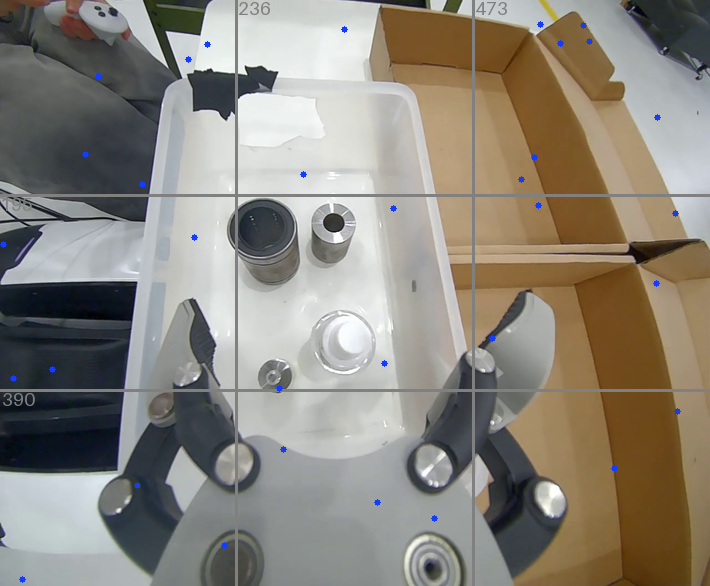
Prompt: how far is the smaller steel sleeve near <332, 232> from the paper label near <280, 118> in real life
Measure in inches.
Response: Around 4.4 in

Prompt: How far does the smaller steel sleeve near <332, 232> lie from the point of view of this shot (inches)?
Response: Around 8.8 in

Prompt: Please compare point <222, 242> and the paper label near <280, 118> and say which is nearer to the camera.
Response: The paper label near <280, 118>

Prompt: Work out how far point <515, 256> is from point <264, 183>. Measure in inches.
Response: Around 10.1 in

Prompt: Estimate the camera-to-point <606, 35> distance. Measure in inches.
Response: Around 67.9 in

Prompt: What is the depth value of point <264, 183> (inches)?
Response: Around 11.3 in

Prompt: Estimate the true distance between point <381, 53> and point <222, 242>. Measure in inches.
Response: Around 11.0 in

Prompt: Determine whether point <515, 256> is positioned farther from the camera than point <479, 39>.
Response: No

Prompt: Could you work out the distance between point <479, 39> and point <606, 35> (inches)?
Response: Around 110.1 in

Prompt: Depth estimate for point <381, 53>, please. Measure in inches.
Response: Around 11.5 in

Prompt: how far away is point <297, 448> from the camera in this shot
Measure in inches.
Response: Around 8.8 in

